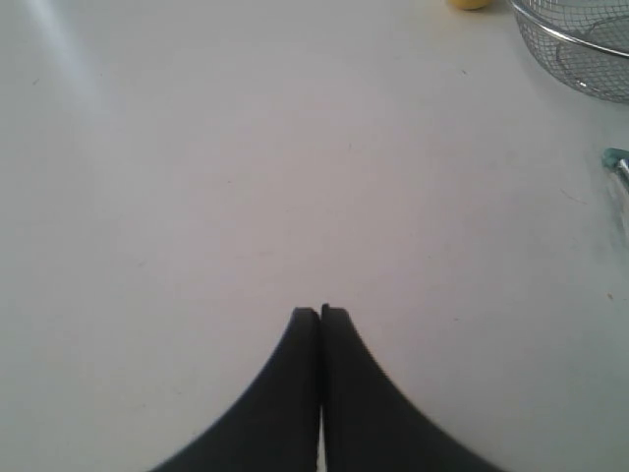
I'm trying to tell which is farther from the camera, point (x=301, y=116) or point (x=25, y=84).

point (x=25, y=84)

Distance from point (x=450, y=410) to point (x=79, y=78) (cm)?

around 39.5 cm

Point (x=450, y=410) and point (x=91, y=45): which one is nearer to the camera?

point (x=450, y=410)

